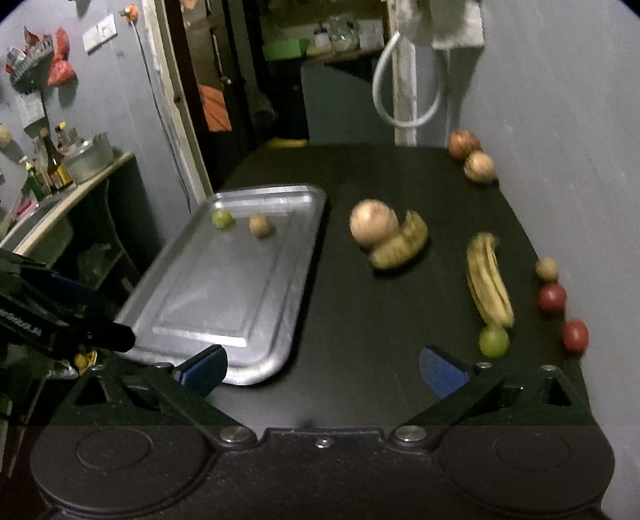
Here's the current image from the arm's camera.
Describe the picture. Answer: A gripper faces a dark countertop holding a metal tray, bananas and various round produce, with a doorway and a cluttered shelf behind.
Depth order question: does the black table near [380, 320] come after the metal tray near [288, 256] going away from the camera? Answer: No
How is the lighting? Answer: The lighting is fairly dim, with the area beyond the doorway especially dark.
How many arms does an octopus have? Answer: Eight arms
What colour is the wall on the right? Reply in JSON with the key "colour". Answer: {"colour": "grey"}
